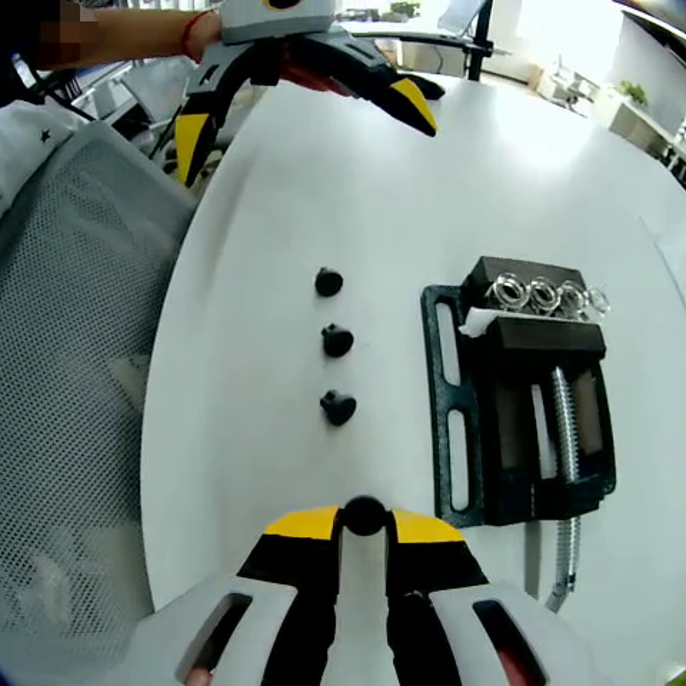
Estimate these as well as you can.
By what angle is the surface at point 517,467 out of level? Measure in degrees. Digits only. 7
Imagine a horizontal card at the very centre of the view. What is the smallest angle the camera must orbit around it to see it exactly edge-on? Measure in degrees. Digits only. 66
